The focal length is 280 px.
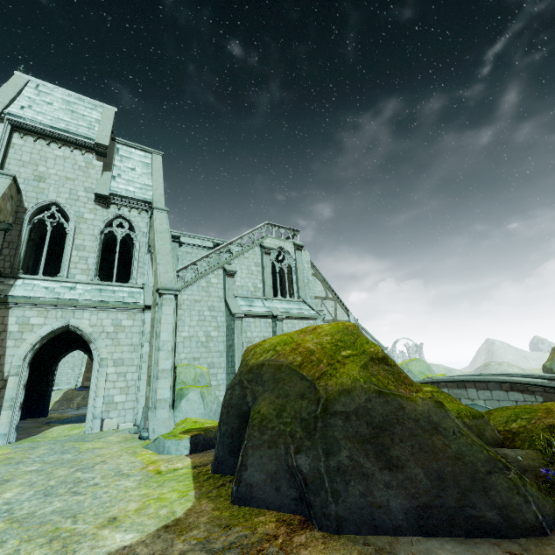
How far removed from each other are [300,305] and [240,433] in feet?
52.4

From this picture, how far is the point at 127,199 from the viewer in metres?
16.9

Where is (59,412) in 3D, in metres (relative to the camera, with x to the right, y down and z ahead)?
(-18.72, 11.68, 24.03)

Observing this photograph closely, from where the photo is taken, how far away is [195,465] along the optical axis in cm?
697

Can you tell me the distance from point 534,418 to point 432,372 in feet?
63.4

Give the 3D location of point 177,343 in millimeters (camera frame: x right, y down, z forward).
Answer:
(-6063, 4028, 16929)

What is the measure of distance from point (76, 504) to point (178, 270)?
14.0 meters

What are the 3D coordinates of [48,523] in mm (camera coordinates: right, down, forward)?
(-3756, 4038, 4580)

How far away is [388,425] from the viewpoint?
4486mm

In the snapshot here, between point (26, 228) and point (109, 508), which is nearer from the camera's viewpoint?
point (109, 508)

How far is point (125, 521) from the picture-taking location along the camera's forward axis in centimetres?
447

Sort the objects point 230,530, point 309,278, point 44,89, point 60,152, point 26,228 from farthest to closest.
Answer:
1. point 309,278
2. point 44,89
3. point 60,152
4. point 26,228
5. point 230,530

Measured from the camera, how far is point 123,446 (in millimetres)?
9475

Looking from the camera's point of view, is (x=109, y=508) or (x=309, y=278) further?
(x=309, y=278)

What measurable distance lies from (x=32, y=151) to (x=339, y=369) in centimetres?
1959

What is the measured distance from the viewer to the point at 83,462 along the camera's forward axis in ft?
25.8

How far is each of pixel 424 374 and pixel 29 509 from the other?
25677mm

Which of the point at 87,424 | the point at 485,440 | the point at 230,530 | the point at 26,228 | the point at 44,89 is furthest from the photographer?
the point at 44,89

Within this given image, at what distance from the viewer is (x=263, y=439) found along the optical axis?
5.09 metres

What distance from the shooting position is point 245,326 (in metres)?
18.6

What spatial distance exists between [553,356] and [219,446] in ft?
77.2

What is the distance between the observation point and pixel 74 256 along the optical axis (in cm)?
1487

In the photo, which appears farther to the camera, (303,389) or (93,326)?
(93,326)
